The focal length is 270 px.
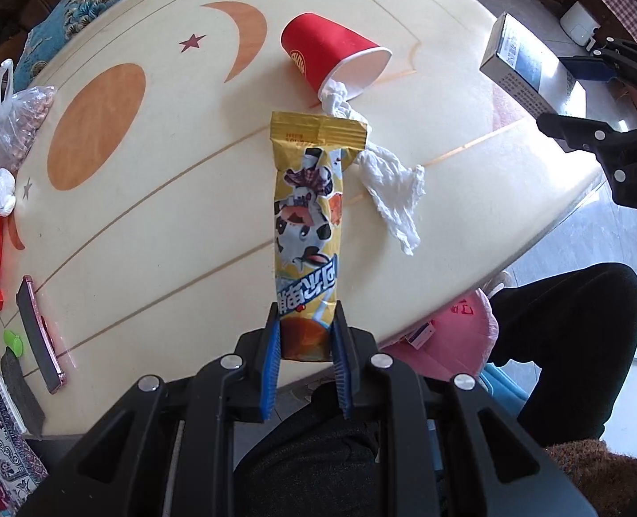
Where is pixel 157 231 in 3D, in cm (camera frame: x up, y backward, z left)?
(2.4, -22.7, 15.2)

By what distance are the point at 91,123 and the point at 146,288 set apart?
0.828ft

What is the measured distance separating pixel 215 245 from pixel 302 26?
21.8 centimetres

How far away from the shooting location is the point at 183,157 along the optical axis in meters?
0.230

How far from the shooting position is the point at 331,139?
100mm

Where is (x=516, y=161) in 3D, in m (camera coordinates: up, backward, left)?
(0.100, -0.223, -0.214)

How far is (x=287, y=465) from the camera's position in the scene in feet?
0.992

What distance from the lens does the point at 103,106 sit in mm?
238

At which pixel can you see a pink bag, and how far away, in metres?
[453, 336], 0.512 metres

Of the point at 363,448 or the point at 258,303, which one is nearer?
the point at 258,303

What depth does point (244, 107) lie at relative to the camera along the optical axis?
0.757ft

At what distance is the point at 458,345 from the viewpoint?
483 millimetres

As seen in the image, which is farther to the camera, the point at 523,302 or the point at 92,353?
the point at 523,302

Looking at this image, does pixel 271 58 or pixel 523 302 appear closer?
pixel 271 58

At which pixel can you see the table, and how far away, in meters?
(173,234), 0.226 meters

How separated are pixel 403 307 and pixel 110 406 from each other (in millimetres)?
345

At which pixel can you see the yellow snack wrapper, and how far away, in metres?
[307,225], 0.100 metres

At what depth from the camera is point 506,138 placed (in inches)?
8.82

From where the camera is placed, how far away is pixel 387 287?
0.221m

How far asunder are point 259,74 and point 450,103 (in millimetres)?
202
